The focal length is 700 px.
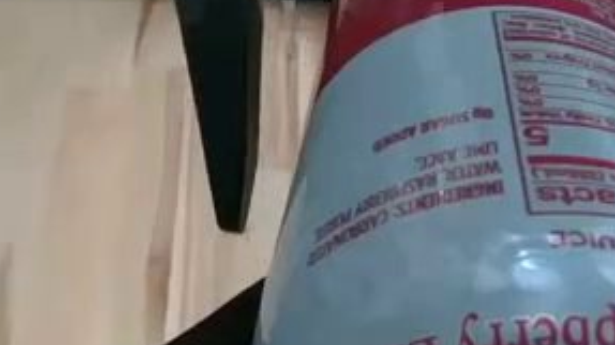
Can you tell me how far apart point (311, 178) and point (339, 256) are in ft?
0.057

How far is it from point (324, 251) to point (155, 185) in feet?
1.586

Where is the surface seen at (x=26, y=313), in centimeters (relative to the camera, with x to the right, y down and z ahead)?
(-18.0, 9.3, 50.2)

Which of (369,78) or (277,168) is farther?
(277,168)

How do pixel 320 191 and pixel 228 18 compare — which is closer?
pixel 320 191

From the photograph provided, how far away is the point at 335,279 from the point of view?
73mm

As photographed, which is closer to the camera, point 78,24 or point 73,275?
point 73,275

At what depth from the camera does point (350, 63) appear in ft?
0.337

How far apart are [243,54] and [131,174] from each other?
1.399ft

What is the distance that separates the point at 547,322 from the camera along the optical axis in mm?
60

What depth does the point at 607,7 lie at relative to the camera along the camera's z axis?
101mm

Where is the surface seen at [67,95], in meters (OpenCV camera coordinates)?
(-0.180, -0.059, 0.587)

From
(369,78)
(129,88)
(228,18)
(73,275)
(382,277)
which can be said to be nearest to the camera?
(382,277)

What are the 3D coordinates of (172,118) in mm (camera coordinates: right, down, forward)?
(-101, -41, 576)

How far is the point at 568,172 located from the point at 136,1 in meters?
0.606

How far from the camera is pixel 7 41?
2.009 feet

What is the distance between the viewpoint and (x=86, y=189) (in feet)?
1.793

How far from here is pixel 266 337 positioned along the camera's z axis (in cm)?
7.9

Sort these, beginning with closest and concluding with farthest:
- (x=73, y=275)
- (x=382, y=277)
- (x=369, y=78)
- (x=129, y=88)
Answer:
(x=382, y=277) → (x=369, y=78) → (x=73, y=275) → (x=129, y=88)

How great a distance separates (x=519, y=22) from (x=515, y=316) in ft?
0.154

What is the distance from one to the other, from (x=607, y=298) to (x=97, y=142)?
539mm

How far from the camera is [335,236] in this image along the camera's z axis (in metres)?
0.077

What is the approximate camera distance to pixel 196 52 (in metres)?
0.144
